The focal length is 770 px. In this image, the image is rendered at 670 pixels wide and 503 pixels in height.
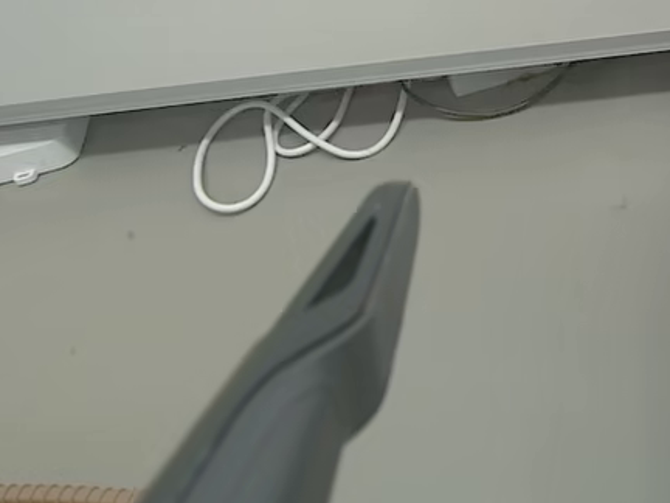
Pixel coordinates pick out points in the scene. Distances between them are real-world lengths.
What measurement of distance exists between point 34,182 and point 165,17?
0.246 meters

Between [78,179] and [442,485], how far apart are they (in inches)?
19.94

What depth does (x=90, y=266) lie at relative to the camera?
0.726 metres

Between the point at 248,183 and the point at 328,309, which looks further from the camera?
the point at 248,183

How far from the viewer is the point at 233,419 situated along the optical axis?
0.079 metres

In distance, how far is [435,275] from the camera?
1.953ft

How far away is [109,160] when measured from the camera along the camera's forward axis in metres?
0.835

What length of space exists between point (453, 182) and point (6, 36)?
0.399m

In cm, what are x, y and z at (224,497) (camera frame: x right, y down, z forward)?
(-0.9, 2.1, 7.2)

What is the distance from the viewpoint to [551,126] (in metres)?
0.672

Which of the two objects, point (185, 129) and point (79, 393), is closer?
point (79, 393)

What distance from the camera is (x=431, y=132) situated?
0.717m

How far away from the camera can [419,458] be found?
0.499m

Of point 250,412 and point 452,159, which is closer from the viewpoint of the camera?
point 250,412

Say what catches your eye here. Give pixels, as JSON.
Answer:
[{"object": "coiled white cable", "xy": [270, 146]}]

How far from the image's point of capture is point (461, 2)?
0.612m

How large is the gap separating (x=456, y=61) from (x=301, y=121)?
18.3cm

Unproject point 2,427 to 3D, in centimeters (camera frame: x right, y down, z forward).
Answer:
(-22.3, 12.1, 63.3)
